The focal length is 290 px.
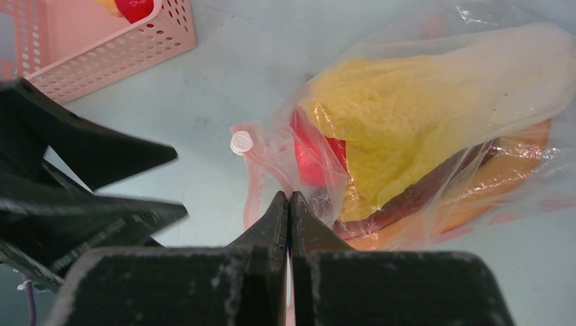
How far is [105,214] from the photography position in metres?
0.176

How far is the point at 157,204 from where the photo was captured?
0.195 metres

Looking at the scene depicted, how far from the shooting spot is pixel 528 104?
0.231 m

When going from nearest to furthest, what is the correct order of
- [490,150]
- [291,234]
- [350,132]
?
[291,234]
[350,132]
[490,150]

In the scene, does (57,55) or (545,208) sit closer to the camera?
(545,208)

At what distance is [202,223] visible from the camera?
36.1cm

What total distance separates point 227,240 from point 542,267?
1.021 ft

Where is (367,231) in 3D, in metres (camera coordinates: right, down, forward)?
(0.069, 0.061, 0.263)

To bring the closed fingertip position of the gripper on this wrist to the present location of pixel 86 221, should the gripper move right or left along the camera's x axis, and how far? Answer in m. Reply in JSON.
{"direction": "left", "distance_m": 0.121}

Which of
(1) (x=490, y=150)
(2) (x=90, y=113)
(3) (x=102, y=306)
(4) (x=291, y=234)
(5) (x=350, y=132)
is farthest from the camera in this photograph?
(2) (x=90, y=113)

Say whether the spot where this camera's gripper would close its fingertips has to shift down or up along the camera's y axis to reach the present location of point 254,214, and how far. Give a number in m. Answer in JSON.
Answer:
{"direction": "down", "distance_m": 0.040}

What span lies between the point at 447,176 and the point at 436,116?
0.070 meters

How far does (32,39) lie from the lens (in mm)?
453

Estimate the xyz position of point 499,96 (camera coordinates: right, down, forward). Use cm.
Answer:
(16.1, -5.2, 22.3)

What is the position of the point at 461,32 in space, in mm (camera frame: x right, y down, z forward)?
(174, -133, 294)

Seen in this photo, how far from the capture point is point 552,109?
0.772ft

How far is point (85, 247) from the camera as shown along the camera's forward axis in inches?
7.14

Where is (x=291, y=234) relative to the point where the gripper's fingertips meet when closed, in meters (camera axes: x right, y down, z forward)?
(0.001, 0.005, -0.054)

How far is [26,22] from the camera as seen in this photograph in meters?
0.451

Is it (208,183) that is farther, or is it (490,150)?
(208,183)

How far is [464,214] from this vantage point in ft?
0.868

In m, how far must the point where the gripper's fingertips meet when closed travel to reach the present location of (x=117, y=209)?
0.111

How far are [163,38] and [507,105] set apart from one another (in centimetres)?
36.3

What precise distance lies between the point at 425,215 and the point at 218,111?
0.868 ft

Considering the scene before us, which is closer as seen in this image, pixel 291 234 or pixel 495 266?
pixel 291 234

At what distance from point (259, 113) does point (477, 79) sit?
0.735 feet

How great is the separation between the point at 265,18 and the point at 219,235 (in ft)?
0.898
